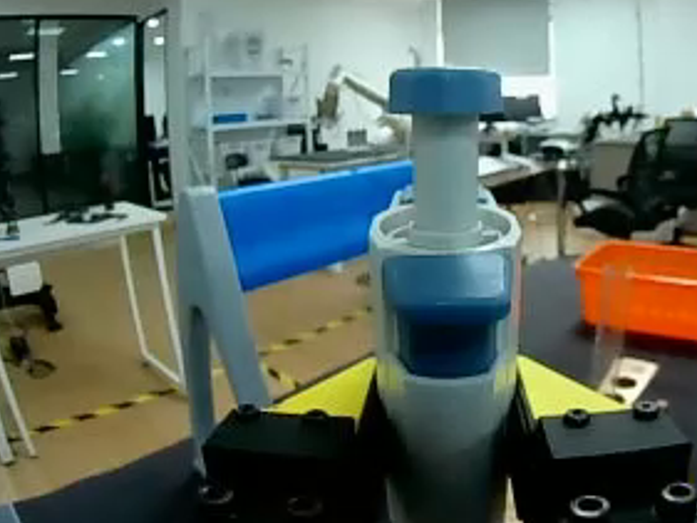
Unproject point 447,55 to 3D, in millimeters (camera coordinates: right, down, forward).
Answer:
(1214, -2577, 6175)

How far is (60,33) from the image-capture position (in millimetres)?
4784

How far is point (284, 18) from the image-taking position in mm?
5061

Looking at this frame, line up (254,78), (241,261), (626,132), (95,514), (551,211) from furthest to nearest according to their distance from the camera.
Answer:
(254,78) > (551,211) > (626,132) > (95,514) > (241,261)

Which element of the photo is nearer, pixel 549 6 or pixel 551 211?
pixel 551 211

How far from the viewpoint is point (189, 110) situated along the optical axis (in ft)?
15.553

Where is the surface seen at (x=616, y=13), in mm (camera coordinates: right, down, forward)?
(2792, -2574, 4582)

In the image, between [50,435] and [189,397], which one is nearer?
[189,397]

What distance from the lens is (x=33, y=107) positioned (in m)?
4.747

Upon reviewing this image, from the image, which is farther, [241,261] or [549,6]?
[549,6]

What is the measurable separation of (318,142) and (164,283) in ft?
11.904

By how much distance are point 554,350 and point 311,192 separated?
16.55 inches

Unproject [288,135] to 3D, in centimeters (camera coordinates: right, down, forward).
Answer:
(-62.5, -126.7, 526.4)

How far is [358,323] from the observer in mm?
2707

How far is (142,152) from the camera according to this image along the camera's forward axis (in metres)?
5.752

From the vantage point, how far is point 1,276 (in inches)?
103.41

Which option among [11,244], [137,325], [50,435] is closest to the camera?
[11,244]

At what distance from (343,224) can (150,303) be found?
2972 mm

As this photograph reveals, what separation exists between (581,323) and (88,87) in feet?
19.181

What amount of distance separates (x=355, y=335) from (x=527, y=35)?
4441 mm

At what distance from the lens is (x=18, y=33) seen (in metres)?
4.452

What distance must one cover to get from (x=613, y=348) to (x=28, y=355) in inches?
106.60

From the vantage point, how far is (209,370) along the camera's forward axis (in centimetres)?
41.0
